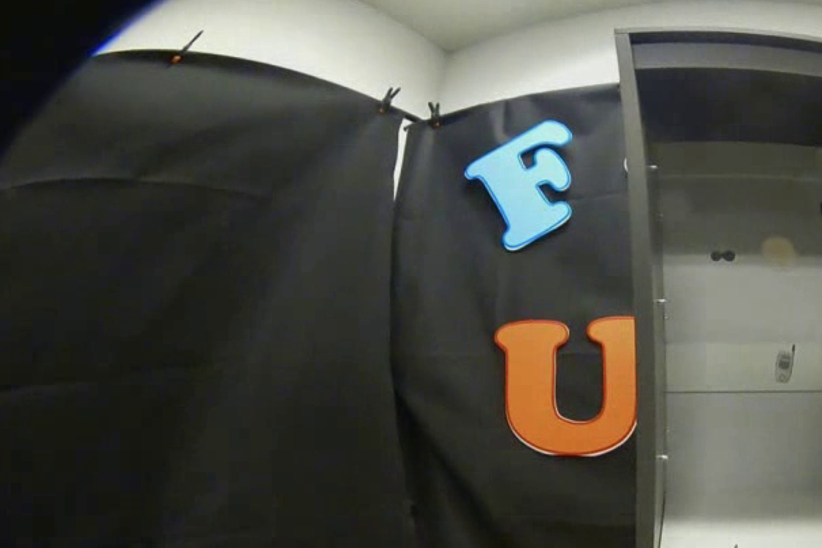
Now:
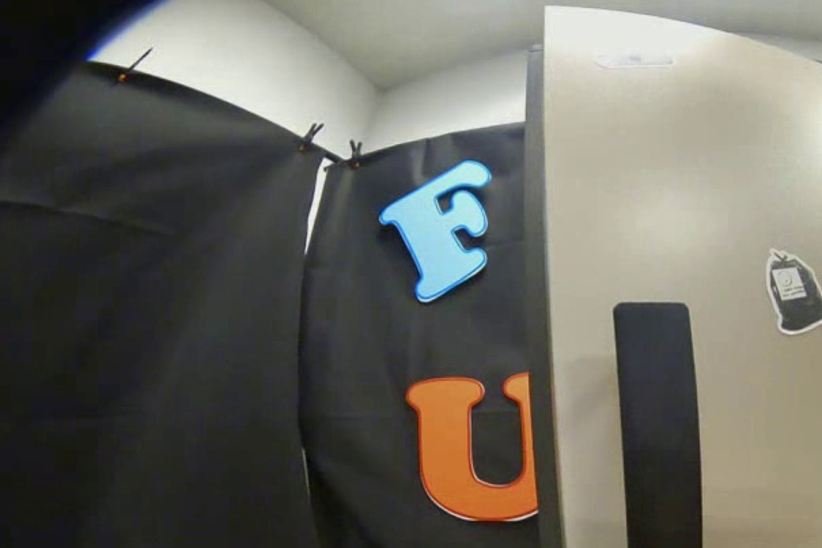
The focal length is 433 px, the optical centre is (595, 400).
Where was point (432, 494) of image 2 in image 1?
[516, 430]
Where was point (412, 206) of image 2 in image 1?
[496, 162]
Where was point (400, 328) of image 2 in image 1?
[488, 274]
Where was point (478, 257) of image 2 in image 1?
[563, 210]
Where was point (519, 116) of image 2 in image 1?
[594, 84]
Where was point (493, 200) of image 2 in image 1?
[575, 157]
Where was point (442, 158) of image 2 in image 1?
[521, 117]
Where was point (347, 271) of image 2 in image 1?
[434, 222]
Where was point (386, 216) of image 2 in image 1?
[471, 172]
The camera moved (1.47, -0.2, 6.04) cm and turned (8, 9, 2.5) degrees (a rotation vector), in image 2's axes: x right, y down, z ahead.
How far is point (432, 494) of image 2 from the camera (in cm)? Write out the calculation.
Same point in image 1: (516, 430)
Lens distortion: too large to triangulate
Depth by eye ~ 69.3 cm
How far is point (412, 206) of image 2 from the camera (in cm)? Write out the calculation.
Same point in image 1: (496, 162)
Lens distortion: too large to triangulate
Depth by eye ~ 77.8 cm
